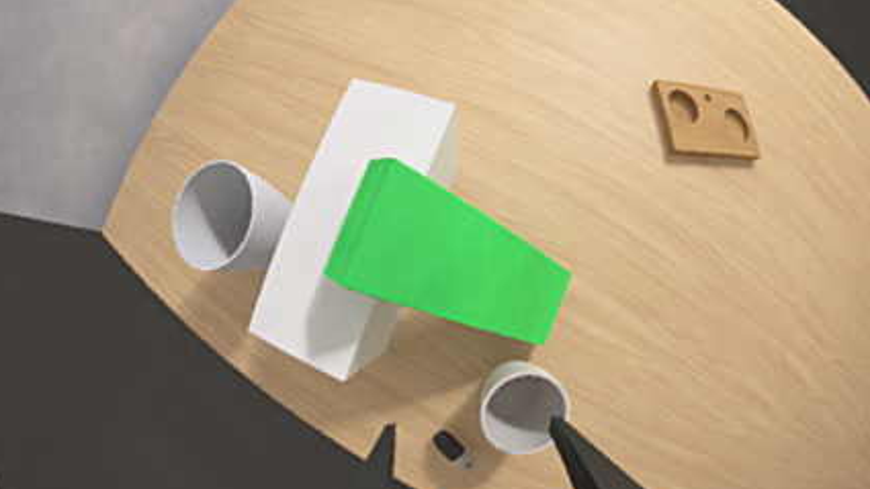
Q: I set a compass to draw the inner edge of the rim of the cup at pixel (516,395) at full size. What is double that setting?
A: 4.5 cm
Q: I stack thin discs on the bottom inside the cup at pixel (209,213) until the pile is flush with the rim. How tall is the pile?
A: 8.6 cm
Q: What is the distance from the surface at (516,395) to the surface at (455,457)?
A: 5.8 cm
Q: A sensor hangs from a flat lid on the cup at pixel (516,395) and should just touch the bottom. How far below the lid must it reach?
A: 4.9 cm
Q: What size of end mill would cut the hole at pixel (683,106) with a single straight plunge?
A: 3.1 cm
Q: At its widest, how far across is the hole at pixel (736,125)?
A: 3.1 cm
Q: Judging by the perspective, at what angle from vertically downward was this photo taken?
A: 9°
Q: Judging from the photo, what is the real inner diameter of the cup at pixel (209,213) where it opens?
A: 5.8 cm
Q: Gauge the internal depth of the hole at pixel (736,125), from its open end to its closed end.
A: 0.7 cm
